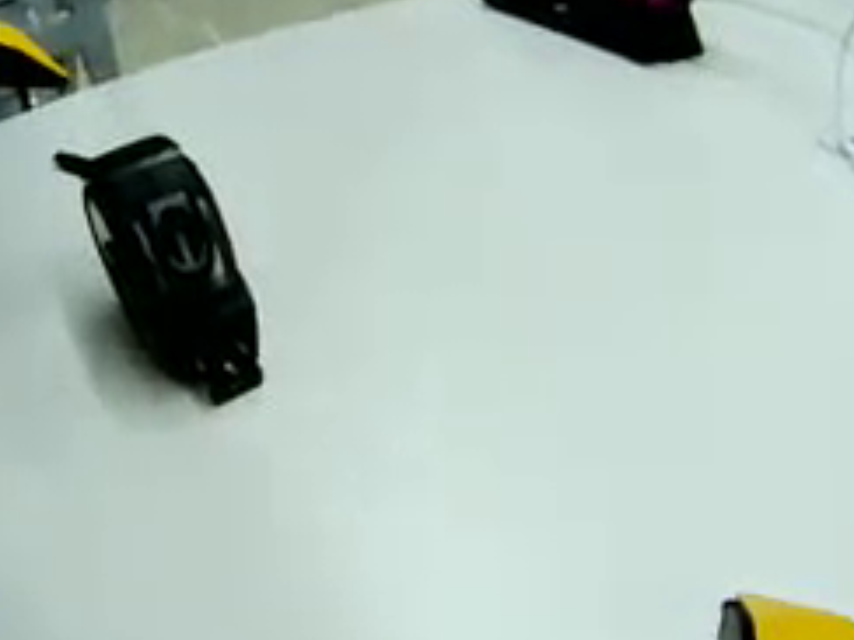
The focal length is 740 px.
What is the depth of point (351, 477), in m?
0.252
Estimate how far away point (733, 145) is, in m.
0.418
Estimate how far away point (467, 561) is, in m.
0.218
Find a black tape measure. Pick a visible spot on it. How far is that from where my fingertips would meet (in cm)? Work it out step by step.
Where the fingertips would meet: pixel (363, 575), depth ≈ 12.5 cm
Black tape measure: pixel (148, 208), depth ≈ 27.2 cm
Ahead = object depth − fingertip depth = 27.2 − 12.5 = 14.7 cm
Right of the fingertips ≈ -7.7 cm
Down from the fingertips ≈ -7.3 cm
Distance = √(ahead² + right² + down²) = √(14.7² + (-7.7)² + (-7.3)²) = 18.1 cm
